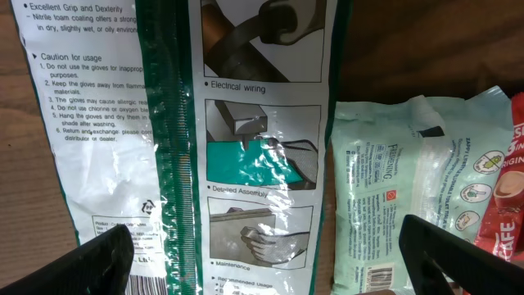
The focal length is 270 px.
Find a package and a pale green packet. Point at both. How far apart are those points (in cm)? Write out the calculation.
Package: pixel (188, 128), depth ≈ 11.6 cm
Pale green packet: pixel (391, 148), depth ≈ 12.1 cm
Offset in the image plane ≈ 9.2 cm
Depth offset = 12.1 - 11.6 = 0.5 cm
Distance = √(offset in the image plane² + depth offset²) = √(9.2² + 0.5²) = 9.2 cm
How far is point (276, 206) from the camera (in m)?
0.125
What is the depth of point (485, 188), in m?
0.129
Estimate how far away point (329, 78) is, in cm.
10.9
